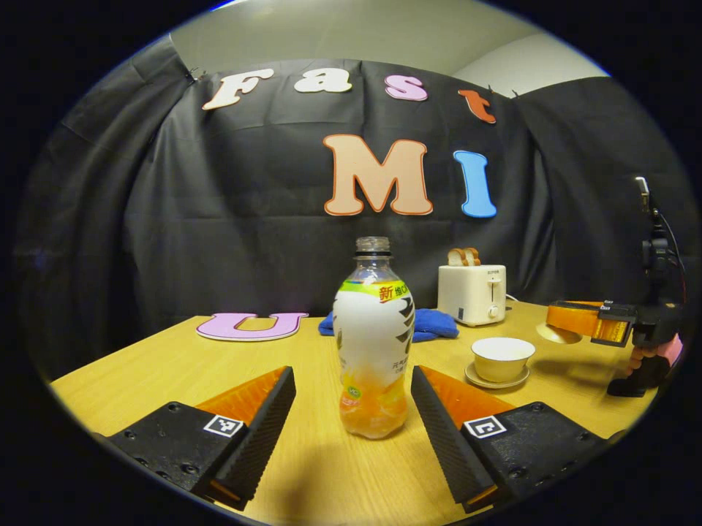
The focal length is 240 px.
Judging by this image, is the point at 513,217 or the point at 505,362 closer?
the point at 505,362

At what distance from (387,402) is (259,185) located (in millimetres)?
765

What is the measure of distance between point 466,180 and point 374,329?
86.8cm

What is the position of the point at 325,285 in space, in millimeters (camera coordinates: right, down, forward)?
(-87, 84, 770)

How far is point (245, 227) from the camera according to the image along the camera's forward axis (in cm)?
69.3

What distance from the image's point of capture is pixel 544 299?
0.749m

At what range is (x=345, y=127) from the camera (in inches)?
29.89

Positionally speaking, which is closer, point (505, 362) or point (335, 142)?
point (505, 362)

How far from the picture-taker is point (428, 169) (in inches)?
30.56

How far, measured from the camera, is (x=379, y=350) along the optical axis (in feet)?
0.504

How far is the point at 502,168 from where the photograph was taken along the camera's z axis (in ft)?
2.563

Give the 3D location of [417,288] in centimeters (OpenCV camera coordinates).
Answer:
(23.4, 10.4, 79.9)

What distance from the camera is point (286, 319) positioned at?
65.5cm

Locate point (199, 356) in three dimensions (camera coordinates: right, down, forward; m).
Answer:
(-0.289, 0.199, 0.341)

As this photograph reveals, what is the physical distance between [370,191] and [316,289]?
16.52 inches

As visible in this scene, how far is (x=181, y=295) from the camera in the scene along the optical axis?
1.988 ft

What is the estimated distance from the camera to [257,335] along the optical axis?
0.484m

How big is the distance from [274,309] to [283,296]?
2.29 inches

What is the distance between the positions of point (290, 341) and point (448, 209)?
0.714 meters

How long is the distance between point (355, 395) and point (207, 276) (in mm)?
675

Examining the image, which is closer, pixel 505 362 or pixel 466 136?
pixel 505 362
